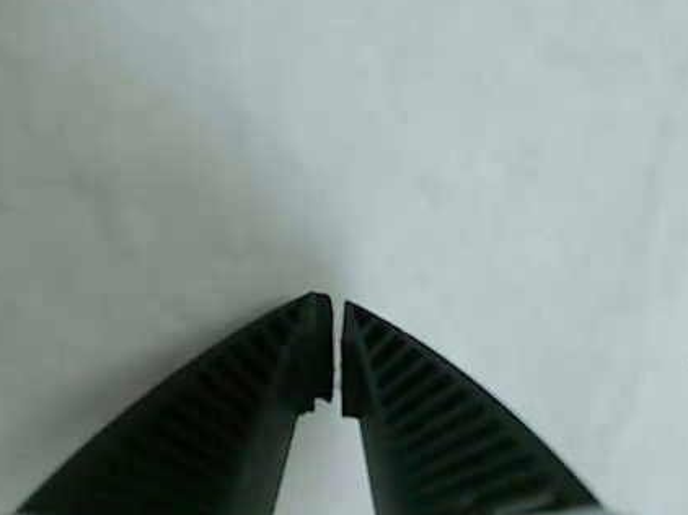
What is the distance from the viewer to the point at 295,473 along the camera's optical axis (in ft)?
0.432

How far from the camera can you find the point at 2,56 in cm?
11.8

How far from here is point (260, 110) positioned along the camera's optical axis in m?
0.123

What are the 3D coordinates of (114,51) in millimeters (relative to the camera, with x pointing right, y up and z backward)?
(-37, 34, -120)

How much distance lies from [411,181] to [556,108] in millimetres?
29

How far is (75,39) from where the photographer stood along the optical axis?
4.68 inches

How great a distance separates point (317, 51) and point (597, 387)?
7.9cm

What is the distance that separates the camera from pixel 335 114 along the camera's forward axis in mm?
125

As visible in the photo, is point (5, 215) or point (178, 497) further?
point (5, 215)

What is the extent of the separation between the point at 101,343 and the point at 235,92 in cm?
4.7

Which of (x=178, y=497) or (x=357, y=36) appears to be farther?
(x=357, y=36)

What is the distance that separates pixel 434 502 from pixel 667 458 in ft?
0.245

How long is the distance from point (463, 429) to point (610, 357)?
53mm

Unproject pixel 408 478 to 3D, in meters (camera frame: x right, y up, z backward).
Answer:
(0.008, -0.026, -0.090)

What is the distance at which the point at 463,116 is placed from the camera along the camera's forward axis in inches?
5.00

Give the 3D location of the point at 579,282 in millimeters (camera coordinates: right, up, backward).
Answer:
(43, -5, -133)

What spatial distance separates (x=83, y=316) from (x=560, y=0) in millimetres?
98

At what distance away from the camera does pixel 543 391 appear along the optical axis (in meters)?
0.135

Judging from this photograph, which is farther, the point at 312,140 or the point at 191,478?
the point at 312,140

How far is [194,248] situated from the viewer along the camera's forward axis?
0.125 m

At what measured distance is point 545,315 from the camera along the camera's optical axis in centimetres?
13.3
